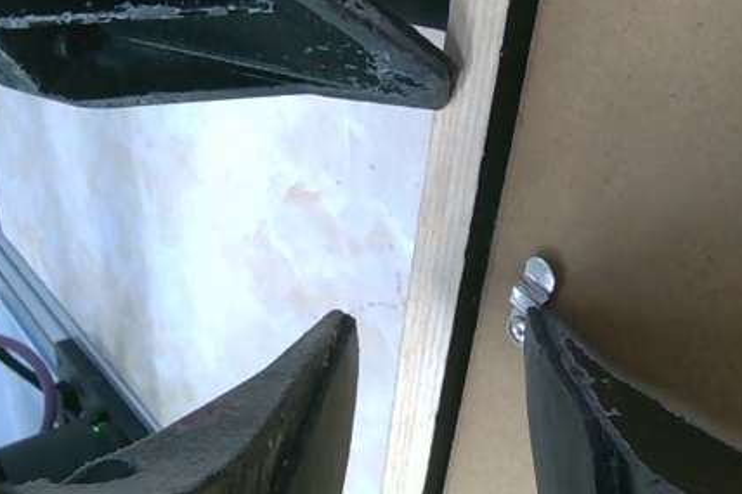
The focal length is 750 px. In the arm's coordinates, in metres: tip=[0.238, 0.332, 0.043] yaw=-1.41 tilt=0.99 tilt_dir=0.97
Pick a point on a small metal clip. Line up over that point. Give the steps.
Small metal clip: at (534, 286)
Spot straight below the gripper: (496, 306)
Error right in the image ≈ 0.010 m
Error up in the image ≈ 0.007 m
Image right, in the arm's axes = (cos(yaw), sin(yaw)) = (cos(-1.41), sin(-1.41)) = (0.160, -0.987)
Image up, in the arm's axes = (-sin(yaw), cos(yaw)) = (0.987, 0.160)
Move = error right · image right + error up · image up = 0.010 · (0.160, -0.987) + 0.007 · (0.987, 0.160) = (0.009, -0.009) m
Target = tip + move = (0.238, 0.332) + (0.009, -0.009) = (0.247, 0.323) m
Distance to move = √(0.009² + (-0.009)²) = 0.013 m
Lined up to begin with (within 0.02 m)? 0.013 < 0.02, so yes
